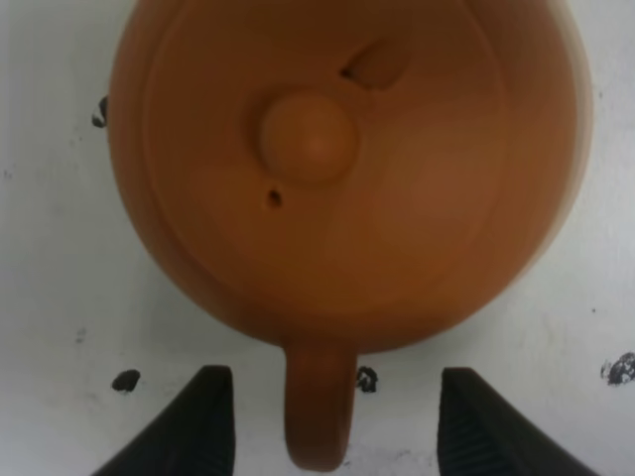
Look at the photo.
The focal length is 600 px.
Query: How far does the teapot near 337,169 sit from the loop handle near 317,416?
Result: 1.9 inches.
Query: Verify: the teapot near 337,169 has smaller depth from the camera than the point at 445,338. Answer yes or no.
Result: Yes.
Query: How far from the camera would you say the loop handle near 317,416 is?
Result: 4.3 inches.
